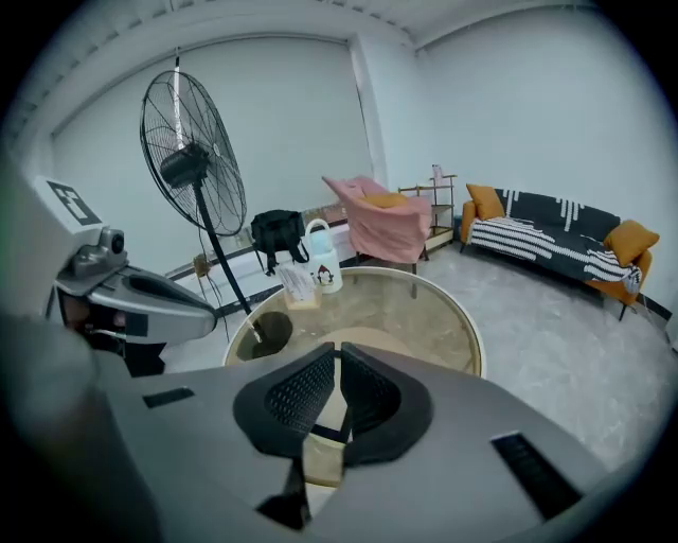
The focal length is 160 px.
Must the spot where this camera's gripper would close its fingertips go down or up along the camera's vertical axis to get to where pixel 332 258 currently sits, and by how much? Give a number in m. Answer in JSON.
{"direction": "up", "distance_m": 0.078}

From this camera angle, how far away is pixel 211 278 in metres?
1.084

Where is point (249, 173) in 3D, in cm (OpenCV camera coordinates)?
(-74.4, -77.1, 110.5)

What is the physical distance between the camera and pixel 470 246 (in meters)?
1.576

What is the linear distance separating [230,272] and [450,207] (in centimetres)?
215.3

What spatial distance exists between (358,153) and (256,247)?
53.50 inches

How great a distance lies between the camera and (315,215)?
1633 mm

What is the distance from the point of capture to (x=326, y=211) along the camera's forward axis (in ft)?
5.465

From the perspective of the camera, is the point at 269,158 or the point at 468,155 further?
the point at 468,155

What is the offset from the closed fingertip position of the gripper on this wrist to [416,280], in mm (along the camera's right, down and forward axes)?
(253, -10, 376)

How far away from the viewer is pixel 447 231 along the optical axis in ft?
5.409

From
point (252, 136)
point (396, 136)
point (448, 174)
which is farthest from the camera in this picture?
point (448, 174)

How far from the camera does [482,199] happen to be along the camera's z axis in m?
1.142

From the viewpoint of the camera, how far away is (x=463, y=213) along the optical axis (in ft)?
4.260

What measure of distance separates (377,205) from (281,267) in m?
0.795

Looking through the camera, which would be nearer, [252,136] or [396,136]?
[252,136]

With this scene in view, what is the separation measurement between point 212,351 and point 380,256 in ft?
4.646

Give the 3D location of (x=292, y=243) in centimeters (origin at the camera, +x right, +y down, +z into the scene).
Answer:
(-37.8, -19.1, 125.0)

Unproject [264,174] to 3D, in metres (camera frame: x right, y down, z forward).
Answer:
(-0.633, -0.776, 1.159)

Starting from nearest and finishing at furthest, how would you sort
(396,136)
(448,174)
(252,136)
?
(252,136) → (396,136) → (448,174)

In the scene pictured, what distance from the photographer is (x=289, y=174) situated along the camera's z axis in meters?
1.251

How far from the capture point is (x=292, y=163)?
48.42 inches

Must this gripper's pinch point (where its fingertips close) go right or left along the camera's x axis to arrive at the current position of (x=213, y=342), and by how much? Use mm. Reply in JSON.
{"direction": "left", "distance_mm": 957}

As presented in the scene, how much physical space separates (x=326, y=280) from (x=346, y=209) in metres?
0.767

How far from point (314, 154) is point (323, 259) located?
4.345 ft

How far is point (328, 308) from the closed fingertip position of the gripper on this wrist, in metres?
0.366

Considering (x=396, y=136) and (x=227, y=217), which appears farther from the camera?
(x=396, y=136)
